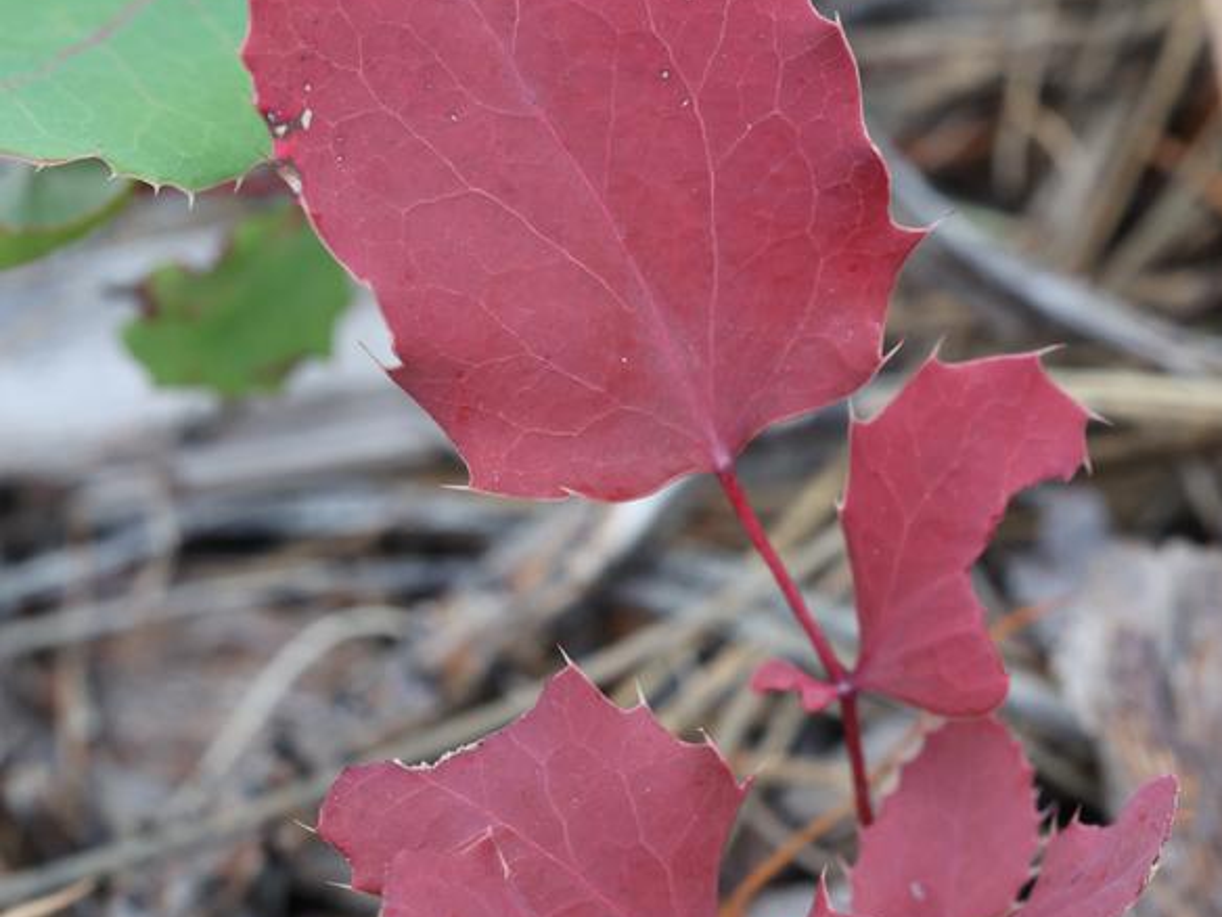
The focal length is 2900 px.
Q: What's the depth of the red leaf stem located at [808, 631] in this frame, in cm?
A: 20.7 centimeters
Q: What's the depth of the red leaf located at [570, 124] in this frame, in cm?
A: 19.5 centimeters
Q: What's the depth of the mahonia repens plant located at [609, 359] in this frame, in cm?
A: 20.0 centimeters
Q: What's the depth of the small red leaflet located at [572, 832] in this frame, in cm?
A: 19.3 centimeters
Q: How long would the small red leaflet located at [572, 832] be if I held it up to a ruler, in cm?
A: 2.5 centimeters
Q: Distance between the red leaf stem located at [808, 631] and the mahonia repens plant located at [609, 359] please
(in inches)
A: 1.0 inches
